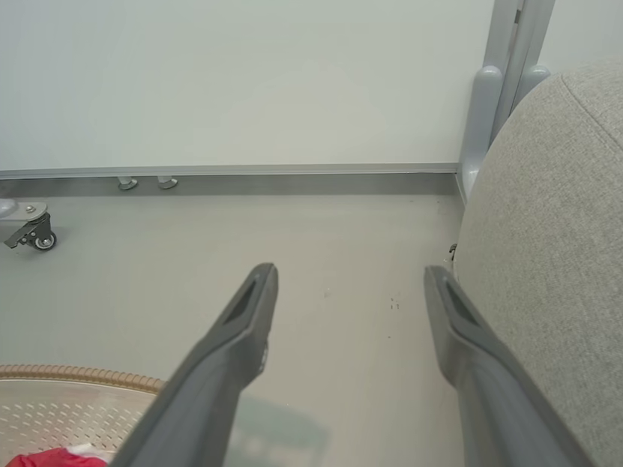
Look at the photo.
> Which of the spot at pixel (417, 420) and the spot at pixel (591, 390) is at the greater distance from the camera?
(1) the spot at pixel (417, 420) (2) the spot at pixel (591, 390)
1
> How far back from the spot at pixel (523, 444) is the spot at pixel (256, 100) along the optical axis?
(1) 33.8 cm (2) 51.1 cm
2
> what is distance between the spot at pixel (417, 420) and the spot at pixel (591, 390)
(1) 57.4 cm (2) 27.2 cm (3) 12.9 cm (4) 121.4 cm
2
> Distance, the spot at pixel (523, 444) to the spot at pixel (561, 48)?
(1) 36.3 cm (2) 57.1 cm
2
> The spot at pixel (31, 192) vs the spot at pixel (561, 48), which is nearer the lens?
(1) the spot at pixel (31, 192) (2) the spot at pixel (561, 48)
2
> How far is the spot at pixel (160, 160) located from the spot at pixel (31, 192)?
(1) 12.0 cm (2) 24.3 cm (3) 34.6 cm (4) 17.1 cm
3
